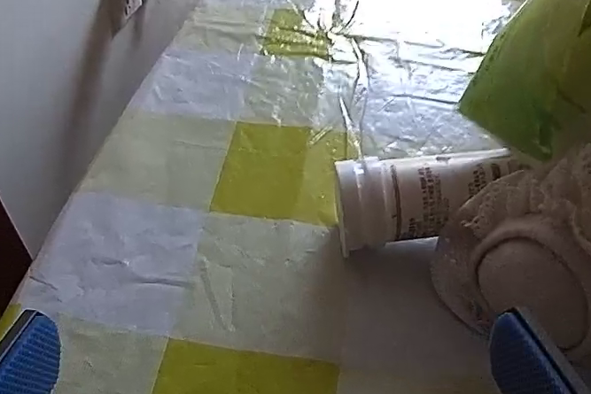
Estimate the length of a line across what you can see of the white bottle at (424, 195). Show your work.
Actual size ≈ 2.7 cm
Endpoints: (421, 157), (428, 236)
Apparent size = √((428 - 421)² + (236 - 157)²) = 79 px
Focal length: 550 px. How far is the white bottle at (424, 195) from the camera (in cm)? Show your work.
Distance from the camera = focal length × actual size / apparent size = 550 × 2.7 / 79 = 18.8 cm
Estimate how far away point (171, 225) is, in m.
0.206
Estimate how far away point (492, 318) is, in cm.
16.3
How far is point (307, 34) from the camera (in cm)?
30.4
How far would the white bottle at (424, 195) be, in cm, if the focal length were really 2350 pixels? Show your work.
Distance from the camera = focal length × actual size / apparent size = 2350 × 2.7 / 79 = 80.3 cm
